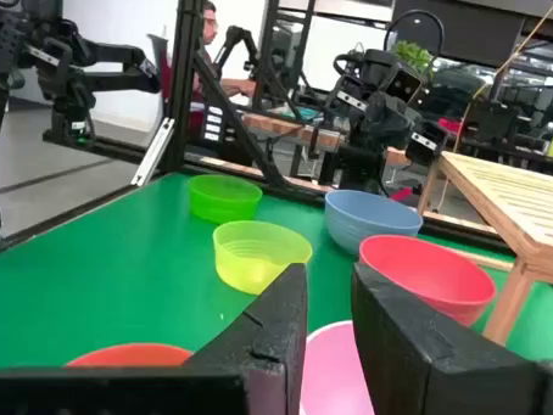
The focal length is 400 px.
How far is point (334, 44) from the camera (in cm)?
333.0
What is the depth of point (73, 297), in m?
0.368
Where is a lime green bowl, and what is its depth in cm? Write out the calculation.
Position in the image: (221, 206)
Edge pixels: (190, 199), (260, 199)
Size in the image = 260 - 190 = 70 px
Physical size ≈ 10.5 cm
Depth = focal length × physical size / size in the image = 400 × 10.5 / 70 = 60.0 cm
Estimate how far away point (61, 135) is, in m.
0.825
